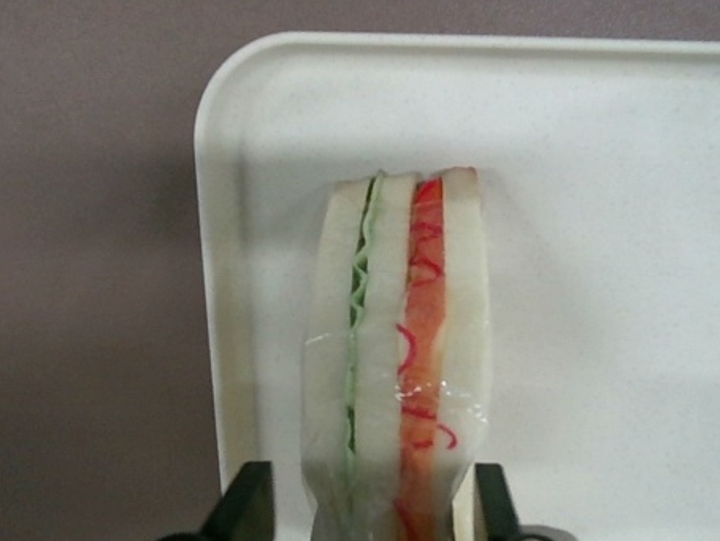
(1) Could you tell me how far apart the spot at pixel (x=641, y=111) and the spot at pixel (x=578, y=395) really are?
Solution: about 10.0 cm
(2) Judging from the image, how far is the spot at pixel (x=235, y=122) from the spot at pixel (x=295, y=437)?
Solution: about 11.5 cm
(3) Which object, the spot at pixel (x=540, y=56) or the spot at pixel (x=295, y=437), has more distance to the camera?
Solution: the spot at pixel (x=295, y=437)
(4) i need the depth for the spot at pixel (x=202, y=148)
Solution: about 20.5 cm
(5) depth from camera for the spot at pixel (x=235, y=122)
Solution: about 20.7 cm
(6) Looking at this photo, what's the depth of the spot at pixel (x=578, y=395)?
Solution: about 21.4 cm
